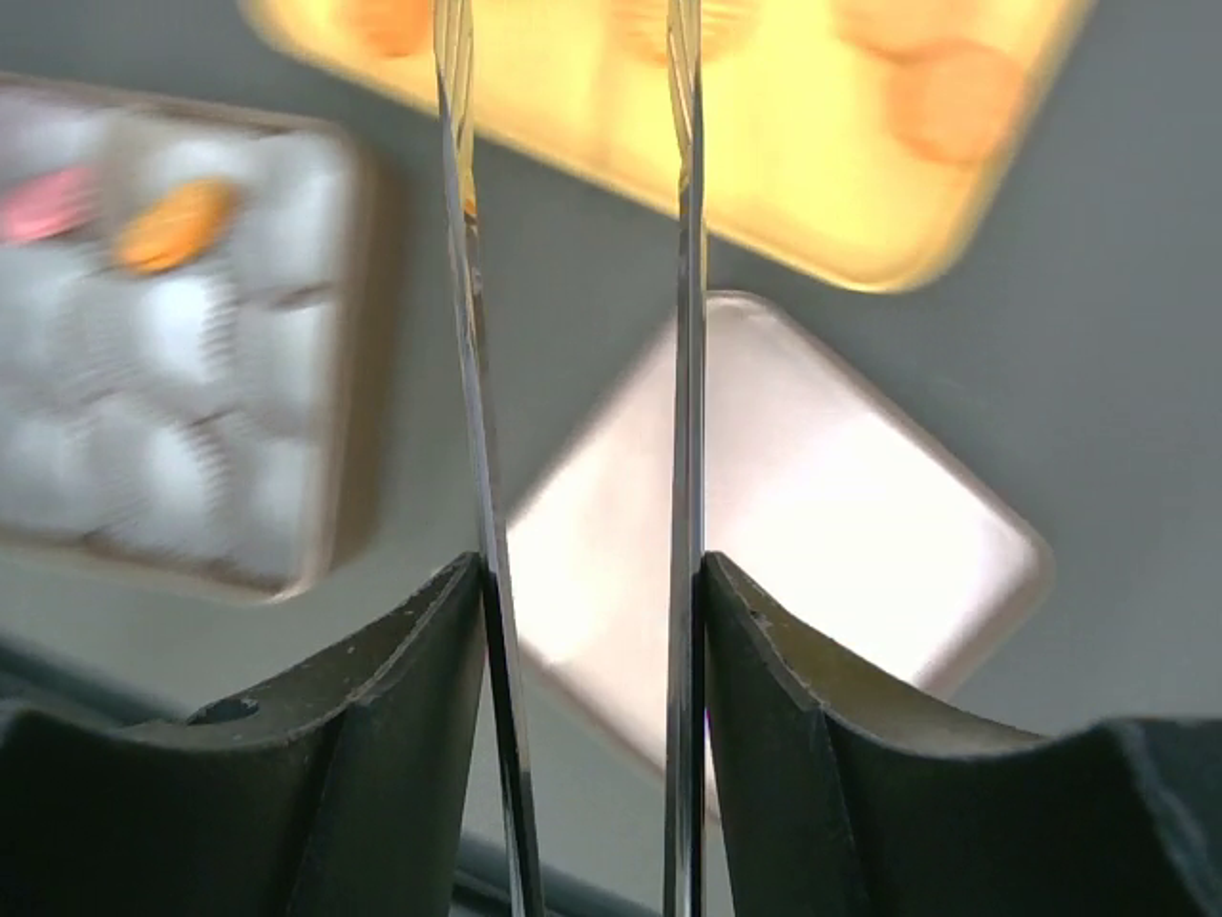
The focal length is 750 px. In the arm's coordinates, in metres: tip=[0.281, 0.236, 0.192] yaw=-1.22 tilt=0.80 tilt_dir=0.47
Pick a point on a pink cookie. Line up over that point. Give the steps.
Pink cookie: pixel (48, 205)
Where the gripper would land: (645, 479)
Offset right in the image: about -0.246 m
Offset up in the image: about 0.113 m
Image right, in the arm's axes = (cos(yaw), sin(yaw)) = (cos(-1.22), sin(-1.22)) = (0.344, -0.939)
Image up, in the arm's axes = (-sin(yaw), cos(yaw)) = (0.939, 0.344)
Move = offset right * image right + offset up * image up = -0.246 * (0.344, -0.939) + 0.113 * (0.939, 0.344) = (0.021, 0.270) m
New position = tip + move = (0.281, 0.236) + (0.021, 0.270) = (0.302, 0.506) m
Length of the move = sqrt(0.021^2 + 0.270^2) = 0.271 m
Lined up before moving (within 0.02 m)? 0.271 >= 0.02, so no
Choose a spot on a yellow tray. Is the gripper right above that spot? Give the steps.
Yellow tray: pixel (816, 190)
Where the gripper would land: (645, 479)
Offset right in the image: about 0.067 m
Offset up in the image: about 0.118 m
Image right, in the arm's axes = (cos(yaw), sin(yaw)) = (cos(-1.22), sin(-1.22)) = (0.344, -0.939)
Image up, in the arm's axes = (-sin(yaw), cos(yaw)) = (0.939, 0.344)
Move = offset right * image right + offset up * image up = 0.067 * (0.344, -0.939) + 0.118 * (0.939, 0.344) = (0.134, -0.022) m
New position = tip + move = (0.281, 0.236) + (0.134, -0.022) = (0.415, 0.214) m
Length of the move = sqrt(0.134^2 + (-0.022)^2) = 0.136 m
Lined up (within 0.02 m)? 0.136 >= 0.02, so no
